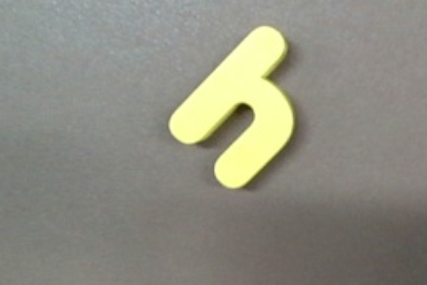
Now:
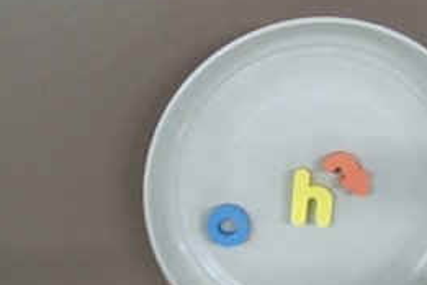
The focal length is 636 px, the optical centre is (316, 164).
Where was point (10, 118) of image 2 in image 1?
out of view
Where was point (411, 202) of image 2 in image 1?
out of view
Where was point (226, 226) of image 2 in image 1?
out of view
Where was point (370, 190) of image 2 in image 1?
out of view
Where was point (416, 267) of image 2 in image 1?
out of view
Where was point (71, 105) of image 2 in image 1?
out of view
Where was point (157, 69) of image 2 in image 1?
out of view
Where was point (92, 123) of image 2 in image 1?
out of view
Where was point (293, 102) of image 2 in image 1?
out of view
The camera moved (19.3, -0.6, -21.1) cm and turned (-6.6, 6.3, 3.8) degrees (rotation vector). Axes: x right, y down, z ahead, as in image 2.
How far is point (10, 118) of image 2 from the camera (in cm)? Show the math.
Same point in image 1: out of view, so can't triangulate
Depth: about 36.0 cm
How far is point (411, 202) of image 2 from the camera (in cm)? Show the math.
Same point in image 1: out of view, so can't triangulate
Depth: about 38.0 cm
